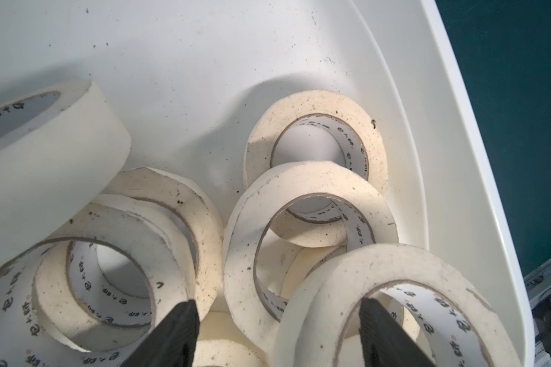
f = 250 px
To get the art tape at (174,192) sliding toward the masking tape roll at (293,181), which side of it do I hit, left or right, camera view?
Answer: left
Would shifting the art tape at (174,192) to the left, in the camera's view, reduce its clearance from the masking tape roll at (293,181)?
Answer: no
